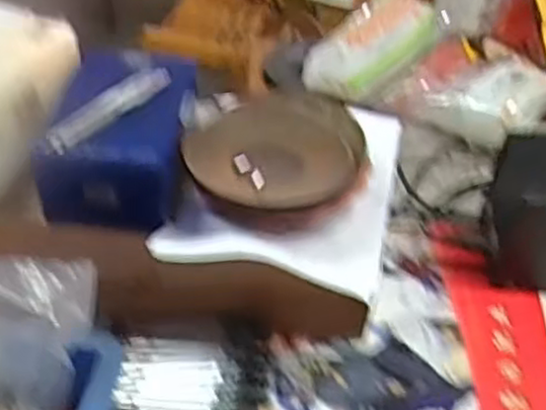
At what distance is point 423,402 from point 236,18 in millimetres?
1172

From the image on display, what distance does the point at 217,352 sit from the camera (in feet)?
1.790

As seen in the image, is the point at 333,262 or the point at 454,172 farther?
the point at 454,172

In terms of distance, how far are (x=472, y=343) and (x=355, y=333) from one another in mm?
89

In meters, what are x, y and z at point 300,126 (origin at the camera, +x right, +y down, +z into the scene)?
(0.020, -0.057, 0.544)

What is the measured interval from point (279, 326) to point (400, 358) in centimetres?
9.5

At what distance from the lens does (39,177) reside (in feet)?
1.609

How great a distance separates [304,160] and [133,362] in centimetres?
19.3

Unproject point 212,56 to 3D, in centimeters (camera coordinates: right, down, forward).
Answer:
(-12.1, -29.5, 149.1)

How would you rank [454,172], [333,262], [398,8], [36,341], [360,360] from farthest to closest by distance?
[398,8] → [454,172] → [360,360] → [333,262] → [36,341]

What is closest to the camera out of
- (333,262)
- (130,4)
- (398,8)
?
(333,262)

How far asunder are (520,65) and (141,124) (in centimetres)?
42.7

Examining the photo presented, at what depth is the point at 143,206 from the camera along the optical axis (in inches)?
19.53

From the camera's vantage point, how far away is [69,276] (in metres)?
0.444

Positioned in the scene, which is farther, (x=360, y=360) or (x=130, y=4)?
(x=130, y=4)

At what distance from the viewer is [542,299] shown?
24.43 inches

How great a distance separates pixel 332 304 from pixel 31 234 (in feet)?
0.762

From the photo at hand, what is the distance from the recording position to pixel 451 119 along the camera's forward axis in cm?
73.8

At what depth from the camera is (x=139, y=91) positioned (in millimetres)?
526

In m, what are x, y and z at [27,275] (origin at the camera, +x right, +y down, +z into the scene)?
(-0.143, 0.041, 0.423)

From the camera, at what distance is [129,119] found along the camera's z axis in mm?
517

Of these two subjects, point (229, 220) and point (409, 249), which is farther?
point (409, 249)

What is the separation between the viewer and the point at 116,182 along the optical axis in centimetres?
48.8
